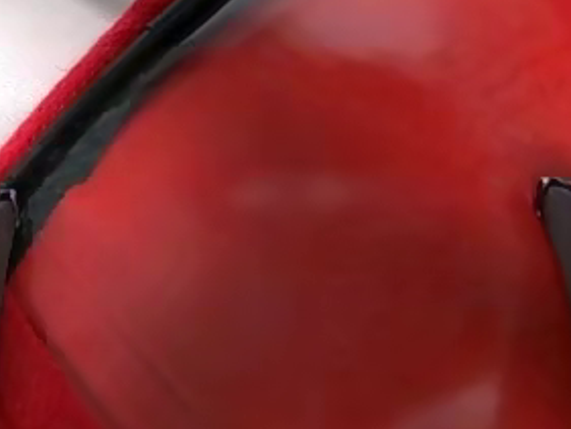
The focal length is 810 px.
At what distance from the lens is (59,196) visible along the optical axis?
0.101m

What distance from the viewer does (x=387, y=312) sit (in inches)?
3.97

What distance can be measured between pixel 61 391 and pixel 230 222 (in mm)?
29

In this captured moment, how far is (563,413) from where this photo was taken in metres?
0.098

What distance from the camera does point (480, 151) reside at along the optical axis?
10.8 centimetres

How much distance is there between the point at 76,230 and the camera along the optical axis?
100 millimetres

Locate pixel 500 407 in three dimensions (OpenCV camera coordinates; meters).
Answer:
(0.025, 0.022, 0.099)

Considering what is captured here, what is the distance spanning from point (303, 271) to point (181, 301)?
0.051 ft

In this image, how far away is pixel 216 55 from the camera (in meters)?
0.107

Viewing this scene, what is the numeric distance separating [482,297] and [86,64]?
0.058 m

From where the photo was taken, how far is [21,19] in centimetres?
12.1

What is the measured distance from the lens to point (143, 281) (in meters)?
0.099

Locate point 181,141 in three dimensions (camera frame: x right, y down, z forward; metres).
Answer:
(-0.014, -0.010, 0.104)

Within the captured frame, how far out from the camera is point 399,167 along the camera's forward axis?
4.19 inches

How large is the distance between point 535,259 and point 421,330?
0.056ft

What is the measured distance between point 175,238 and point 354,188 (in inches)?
0.94

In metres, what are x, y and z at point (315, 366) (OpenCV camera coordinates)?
(0.003, 0.018, 0.097)
